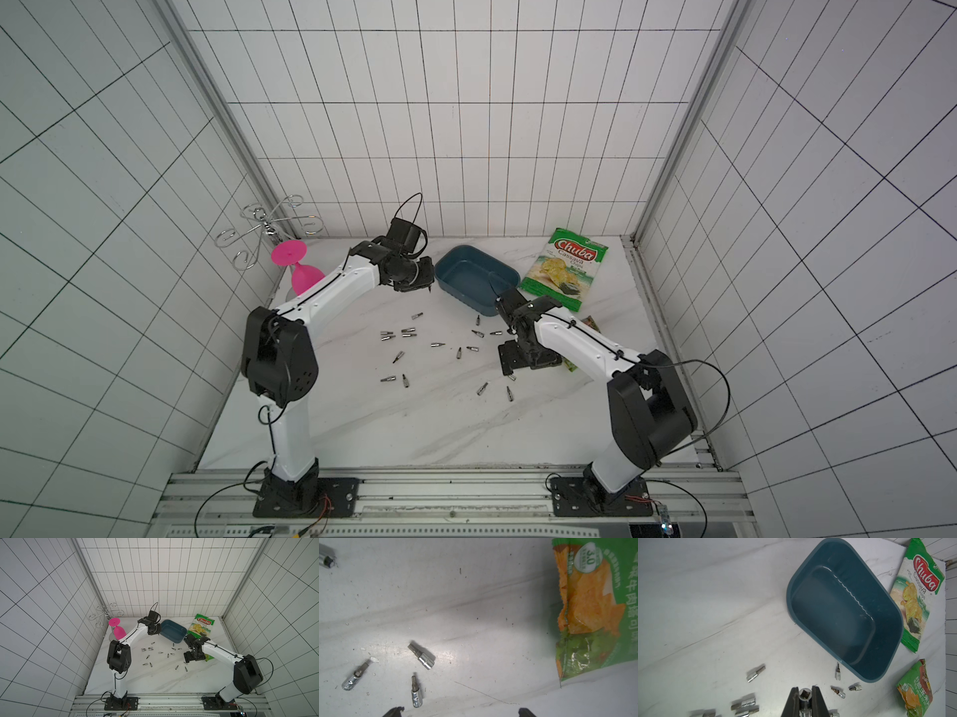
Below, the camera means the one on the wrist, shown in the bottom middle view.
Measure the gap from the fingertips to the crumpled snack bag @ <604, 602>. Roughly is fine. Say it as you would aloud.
Fifteen centimetres
